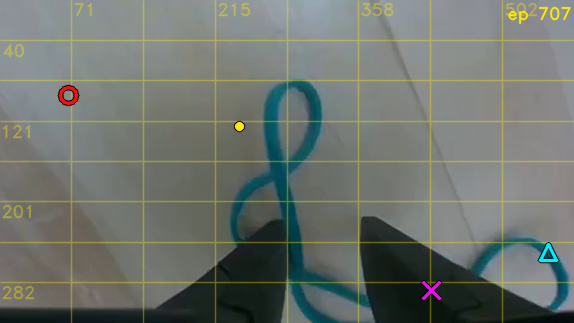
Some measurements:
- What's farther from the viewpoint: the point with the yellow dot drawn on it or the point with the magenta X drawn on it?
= point with the yellow dot drawn on it
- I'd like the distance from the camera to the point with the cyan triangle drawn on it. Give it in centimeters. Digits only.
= 12
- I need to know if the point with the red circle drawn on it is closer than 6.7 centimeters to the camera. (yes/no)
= no
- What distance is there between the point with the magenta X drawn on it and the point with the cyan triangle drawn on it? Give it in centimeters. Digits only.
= 8
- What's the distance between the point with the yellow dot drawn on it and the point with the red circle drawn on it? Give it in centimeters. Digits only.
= 4
